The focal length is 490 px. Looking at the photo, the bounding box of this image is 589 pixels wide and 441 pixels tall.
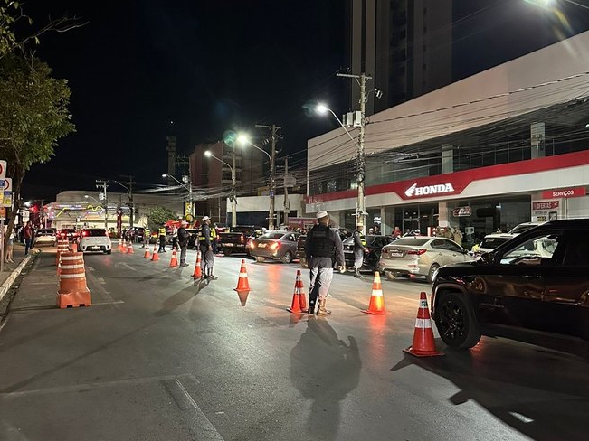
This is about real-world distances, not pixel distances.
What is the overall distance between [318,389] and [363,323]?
3578 millimetres

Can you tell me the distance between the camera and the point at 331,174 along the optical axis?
42775 millimetres

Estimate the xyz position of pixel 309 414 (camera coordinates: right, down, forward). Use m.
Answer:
(0.14, 1.71, 4.29)

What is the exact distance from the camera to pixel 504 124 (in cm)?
2481

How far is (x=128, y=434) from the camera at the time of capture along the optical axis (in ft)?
12.7

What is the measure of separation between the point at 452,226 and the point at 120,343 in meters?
25.7

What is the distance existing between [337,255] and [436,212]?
25.1 metres

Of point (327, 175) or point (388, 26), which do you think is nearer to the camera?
point (327, 175)

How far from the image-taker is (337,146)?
136 feet

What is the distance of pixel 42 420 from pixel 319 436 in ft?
7.70

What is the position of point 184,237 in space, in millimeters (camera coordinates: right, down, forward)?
(-4529, 686, 20003)

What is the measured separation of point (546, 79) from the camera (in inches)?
908

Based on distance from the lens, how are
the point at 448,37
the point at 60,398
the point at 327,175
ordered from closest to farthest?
the point at 60,398 < the point at 327,175 < the point at 448,37

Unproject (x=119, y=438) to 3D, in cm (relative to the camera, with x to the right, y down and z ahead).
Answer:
(-135, 169, 378)

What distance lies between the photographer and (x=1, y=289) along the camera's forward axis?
468 inches

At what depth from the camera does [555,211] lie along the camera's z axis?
882 inches

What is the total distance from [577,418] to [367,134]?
34.3m

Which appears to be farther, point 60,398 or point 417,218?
point 417,218

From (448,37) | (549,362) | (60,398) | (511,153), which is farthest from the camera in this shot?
(448,37)

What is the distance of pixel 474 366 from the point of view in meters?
5.84

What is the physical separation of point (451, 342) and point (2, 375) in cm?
551

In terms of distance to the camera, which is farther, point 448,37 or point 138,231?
point 448,37

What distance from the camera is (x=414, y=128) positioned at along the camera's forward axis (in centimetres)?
3209
